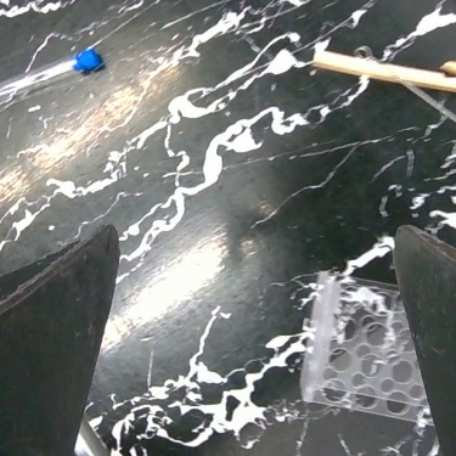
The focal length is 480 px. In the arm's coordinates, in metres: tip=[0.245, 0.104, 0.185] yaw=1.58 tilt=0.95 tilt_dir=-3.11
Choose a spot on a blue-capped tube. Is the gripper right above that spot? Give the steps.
Blue-capped tube: pixel (86, 61)
Spot straight below the gripper: (268, 221)
Offset right in the image ≈ -0.125 m
Offset up in the image ≈ 0.112 m
Image right, in the arm's axes = (cos(yaw), sin(yaw)) = (cos(1.58), sin(1.58)) = (-0.009, 1.000)
Image up, in the arm's axes = (-sin(yaw), cos(yaw)) = (-1.000, -0.009)
Move = offset right × image right + offset up × image up = -0.125 × (-0.009, 1.000) + 0.112 × (-1.000, -0.009) = (-0.111, -0.126) m
Target = tip + move = (0.245, 0.104) + (-0.111, -0.126) = (0.134, -0.022) m
Distance to move = √((-0.111)² + (-0.126)²) = 0.168 m
Lined up (within 0.02 m)? 0.168 ≥ 0.02, so no
